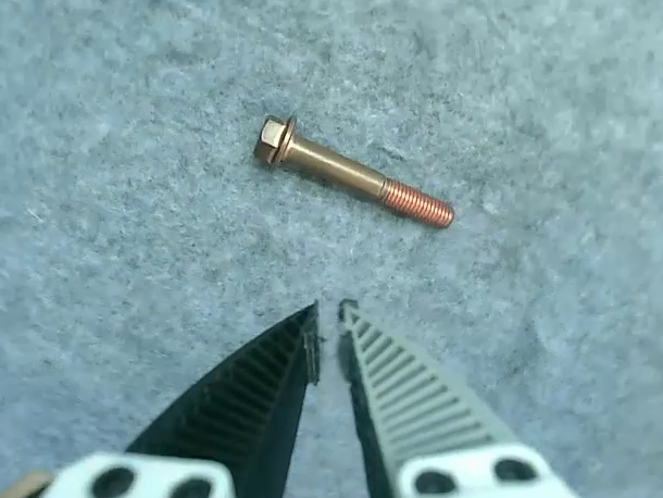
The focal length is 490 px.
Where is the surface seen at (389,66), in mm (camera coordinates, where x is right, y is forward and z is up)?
(20, 168, 62)

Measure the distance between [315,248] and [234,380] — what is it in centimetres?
9.3

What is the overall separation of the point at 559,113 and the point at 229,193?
0.121 m

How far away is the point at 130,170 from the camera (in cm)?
17.8

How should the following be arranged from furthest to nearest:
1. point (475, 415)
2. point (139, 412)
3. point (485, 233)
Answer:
point (139, 412), point (485, 233), point (475, 415)

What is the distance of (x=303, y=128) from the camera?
0.174 m

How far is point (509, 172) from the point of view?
0.180m

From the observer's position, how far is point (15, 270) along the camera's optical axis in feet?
0.619

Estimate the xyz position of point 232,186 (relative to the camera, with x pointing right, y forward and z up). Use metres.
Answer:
(-0.036, 0.180, 0.023)

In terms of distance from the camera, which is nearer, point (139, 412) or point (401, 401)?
point (401, 401)

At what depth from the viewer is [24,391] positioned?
0.205m

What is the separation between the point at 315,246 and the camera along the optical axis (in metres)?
0.188

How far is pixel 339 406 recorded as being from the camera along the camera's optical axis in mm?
210

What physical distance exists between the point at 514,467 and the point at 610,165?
0.472 feet

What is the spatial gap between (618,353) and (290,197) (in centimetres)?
15.1

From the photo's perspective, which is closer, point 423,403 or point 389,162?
point 423,403

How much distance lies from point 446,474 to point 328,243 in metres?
0.122

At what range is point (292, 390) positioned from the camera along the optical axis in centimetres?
10.7

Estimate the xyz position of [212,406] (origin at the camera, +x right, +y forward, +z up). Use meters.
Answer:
(-0.022, 0.093, -0.030)

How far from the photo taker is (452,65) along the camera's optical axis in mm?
168

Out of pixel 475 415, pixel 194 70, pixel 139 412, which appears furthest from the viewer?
pixel 139 412

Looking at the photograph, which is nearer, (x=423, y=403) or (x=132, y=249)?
(x=423, y=403)

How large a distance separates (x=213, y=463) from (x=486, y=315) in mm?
145
